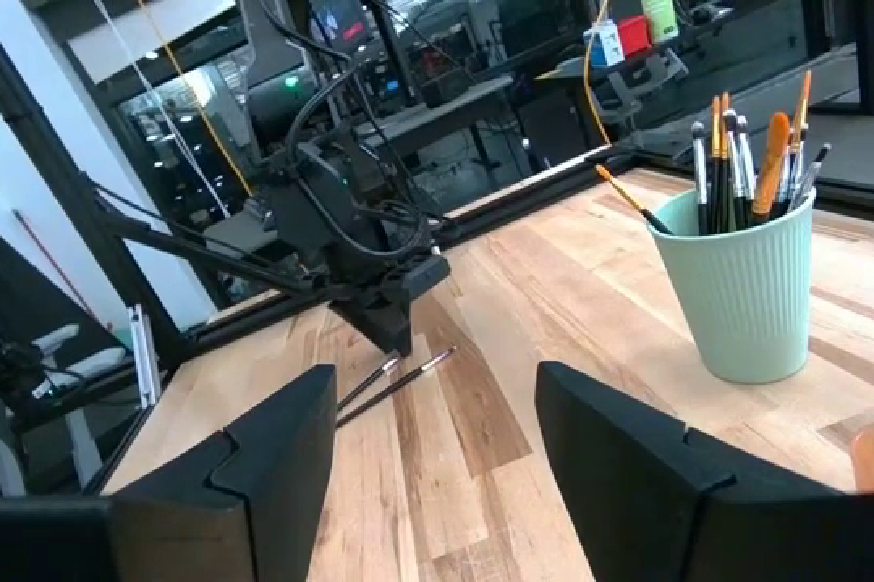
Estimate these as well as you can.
Prompt: Give the horizontal offset in the image from the fingertips to the cup. Measure in millimeters. A rough figure will do.
Response: right: 169 millimeters

Prompt: Looking at this photo, what's the depth of the cup? Measure in millimeters. A rough figure will do.
Response: 278 millimeters

Prompt: The brush located at <661, 227> — how far ahead of the fingertips along the approach axis? Measure in millimeters. A rough figure will do.
Response: 220 millimeters

